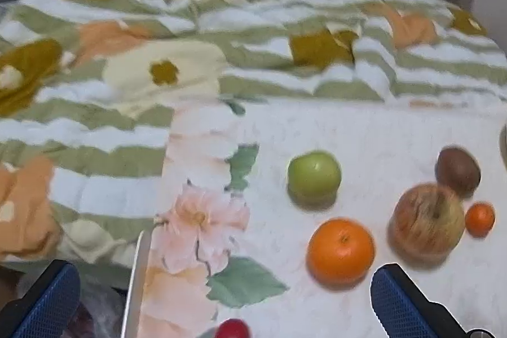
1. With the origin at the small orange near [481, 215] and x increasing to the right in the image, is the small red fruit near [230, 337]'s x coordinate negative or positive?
Negative
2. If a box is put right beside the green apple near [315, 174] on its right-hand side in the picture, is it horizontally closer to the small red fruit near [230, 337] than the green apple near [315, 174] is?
No
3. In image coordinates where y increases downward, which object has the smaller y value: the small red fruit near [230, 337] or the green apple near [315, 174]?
The green apple
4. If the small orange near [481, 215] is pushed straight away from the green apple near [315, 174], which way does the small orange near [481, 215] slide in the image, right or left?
Right
